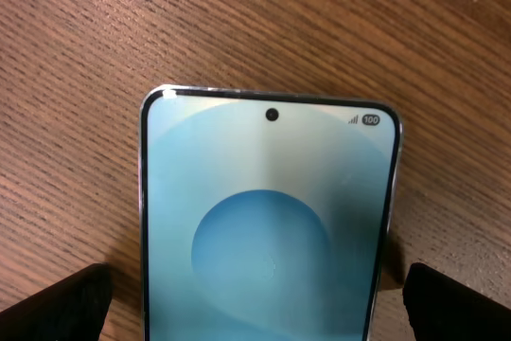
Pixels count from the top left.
Q1. How far ahead of the fingertips, along the approach axis, is the phone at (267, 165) (centimetres)?
A1. 1.0 centimetres

Q2. How far above or below the gripper's pointing line does the phone sit in the in-hand camera?
[A] 3.5 centimetres up
[B] 3.5 centimetres down
A2. A

